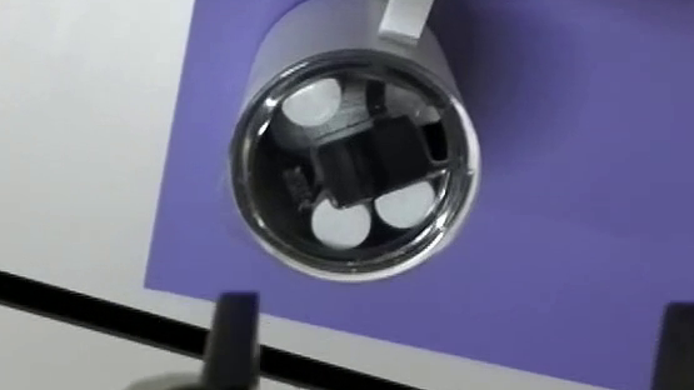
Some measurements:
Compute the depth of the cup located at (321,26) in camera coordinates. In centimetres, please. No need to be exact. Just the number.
33
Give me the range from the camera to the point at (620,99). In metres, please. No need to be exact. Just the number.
0.41
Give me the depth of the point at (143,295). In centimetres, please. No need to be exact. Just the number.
45
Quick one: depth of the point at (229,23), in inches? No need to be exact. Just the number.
15
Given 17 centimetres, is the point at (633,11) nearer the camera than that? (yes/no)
no
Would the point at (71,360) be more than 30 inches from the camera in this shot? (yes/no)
no
